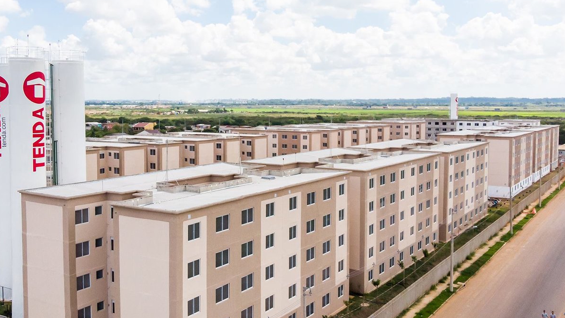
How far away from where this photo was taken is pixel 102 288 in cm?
3342

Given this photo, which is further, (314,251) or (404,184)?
(404,184)

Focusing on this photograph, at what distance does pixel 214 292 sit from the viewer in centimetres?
2936

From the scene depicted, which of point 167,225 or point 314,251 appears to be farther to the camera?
point 314,251

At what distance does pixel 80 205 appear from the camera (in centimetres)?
3182

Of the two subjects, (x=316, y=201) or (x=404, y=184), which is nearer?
(x=316, y=201)

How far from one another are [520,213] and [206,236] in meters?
61.7

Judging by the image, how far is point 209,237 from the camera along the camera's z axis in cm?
2880

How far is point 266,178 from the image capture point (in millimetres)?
40345

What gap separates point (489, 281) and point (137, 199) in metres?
34.8

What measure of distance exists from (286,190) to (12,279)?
78.6 ft

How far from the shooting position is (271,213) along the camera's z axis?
33375 millimetres

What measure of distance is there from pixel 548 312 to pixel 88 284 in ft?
113

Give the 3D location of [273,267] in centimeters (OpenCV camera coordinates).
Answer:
(-56, 671, 3377)

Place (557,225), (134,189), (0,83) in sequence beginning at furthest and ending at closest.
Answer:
(557,225)
(0,83)
(134,189)

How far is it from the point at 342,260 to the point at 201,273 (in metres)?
16.1

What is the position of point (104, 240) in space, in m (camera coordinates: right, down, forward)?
(-11.14, 5.11, 33.51)

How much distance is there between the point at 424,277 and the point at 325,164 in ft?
41.7

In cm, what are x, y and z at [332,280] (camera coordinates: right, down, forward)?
(367, 895, 4035)

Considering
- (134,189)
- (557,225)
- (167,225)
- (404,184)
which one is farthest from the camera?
(557,225)

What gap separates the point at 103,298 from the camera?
3353cm

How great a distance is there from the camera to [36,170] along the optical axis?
39700 mm

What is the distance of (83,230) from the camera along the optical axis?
32139 mm
